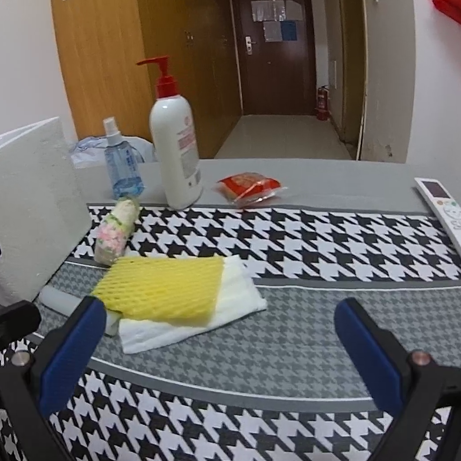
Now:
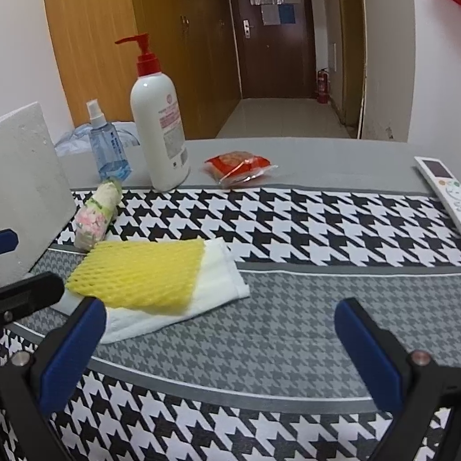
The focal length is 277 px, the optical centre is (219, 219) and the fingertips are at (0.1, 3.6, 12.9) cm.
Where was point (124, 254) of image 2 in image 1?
[147, 269]
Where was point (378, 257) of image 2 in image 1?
[381, 273]
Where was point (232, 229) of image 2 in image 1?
[247, 247]
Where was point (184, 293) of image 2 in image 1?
[209, 306]
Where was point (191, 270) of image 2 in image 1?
[214, 286]
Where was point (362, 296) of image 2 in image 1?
[368, 308]
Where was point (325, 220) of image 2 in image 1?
[332, 239]
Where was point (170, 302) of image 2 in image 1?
[195, 314]
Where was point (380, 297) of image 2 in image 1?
[383, 309]
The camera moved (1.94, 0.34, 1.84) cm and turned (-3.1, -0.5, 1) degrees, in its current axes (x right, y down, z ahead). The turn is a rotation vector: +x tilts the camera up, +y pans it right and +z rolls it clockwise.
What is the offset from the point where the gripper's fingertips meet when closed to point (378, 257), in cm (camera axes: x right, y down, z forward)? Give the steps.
In image 1: (381, 273)
Lens distortion: too large to triangulate
Depth ≈ 21.5 cm
Right of the camera ≈ 14.1 cm
Down from the camera ≈ 3.4 cm
Offset = (right, down, depth) − fingertips = (14.1, 3.4, 21.5) − (0.1, 3.6, 12.9) = (14.0, -0.2, 8.6) cm
Between the fingers? no
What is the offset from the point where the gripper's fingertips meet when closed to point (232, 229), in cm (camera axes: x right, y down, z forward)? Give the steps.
In image 1: (247, 247)
Lens distortion: small
Without the rotation = (247, 247) rotated by (3.1, 0.5, -1) degrees = (250, 231)
Disparity in x = 250 − 232 = 18 px
Pixels from centre = 250 − 219 = 31 px
Depth = (focal length × move right − pixels from centre × move ahead) / disparity = (277 × 1.94 − 31 × 1.84) / 18 = (537.38 − 57.04) / 18 = 480.34 / 18 = 26.7 cm
Right of the camera = (x − centre x) × depth / focal length = (232 − 219) × 26.7 / 277 = 1.3 cm
Down from the camera = (y − centre y) × depth / focal length = (229 − 219) × 26.7 / 277 = 1.0 cm
Offset = (right, down, depth) − fingertips = (1.3, 1.0, 26.7) − (0.1, 3.6, 12.9) = (1.2, -2.6, 13.8) cm
Between the fingers? no
